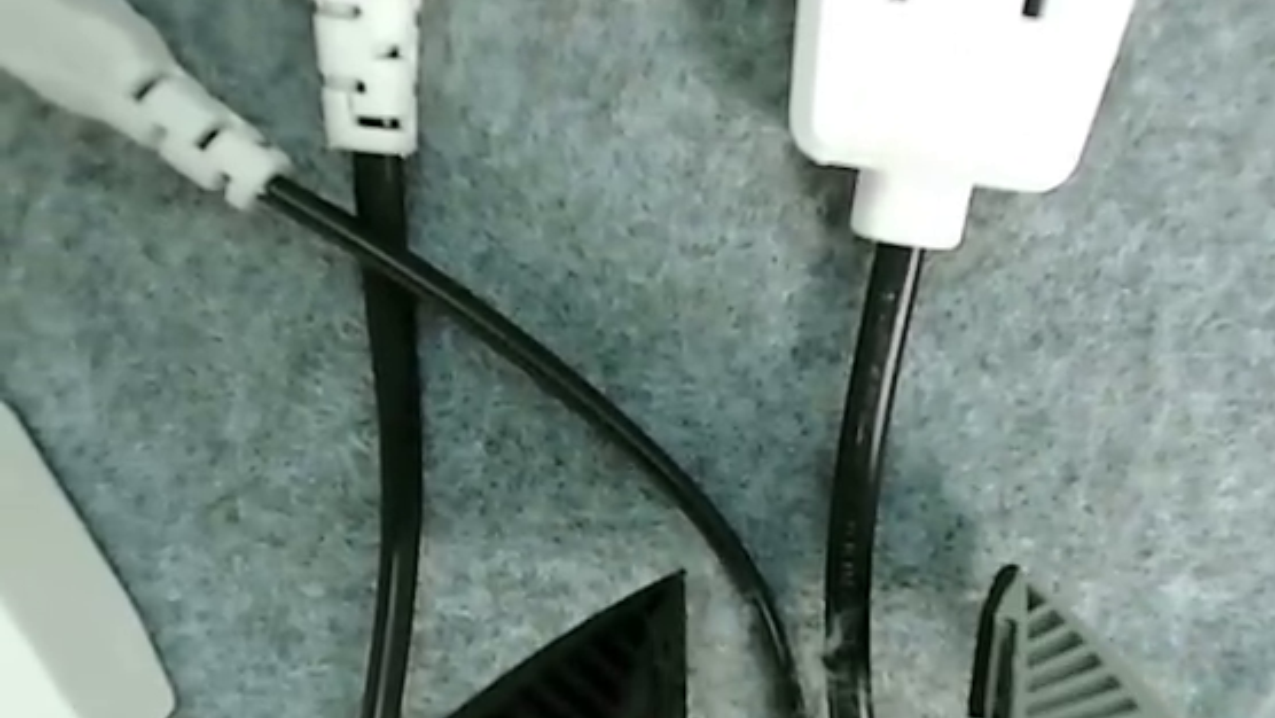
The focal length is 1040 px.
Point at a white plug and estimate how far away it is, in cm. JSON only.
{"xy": [959, 28], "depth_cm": 9.5}
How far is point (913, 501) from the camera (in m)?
0.128
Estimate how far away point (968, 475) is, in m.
0.126
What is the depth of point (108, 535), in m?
0.140
